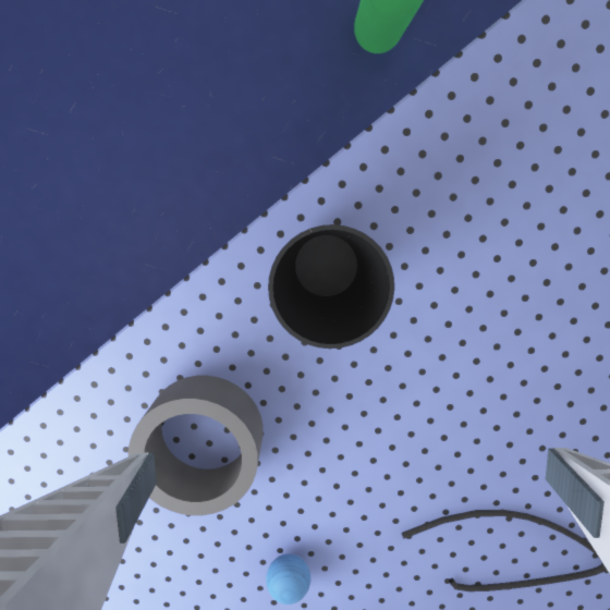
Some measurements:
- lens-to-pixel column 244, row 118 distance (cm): 96.4
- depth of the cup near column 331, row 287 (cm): 39.9
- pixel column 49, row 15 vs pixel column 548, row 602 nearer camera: pixel column 548, row 602
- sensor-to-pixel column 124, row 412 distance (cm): 43.0
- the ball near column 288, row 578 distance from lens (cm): 42.6
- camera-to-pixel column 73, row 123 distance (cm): 96.9
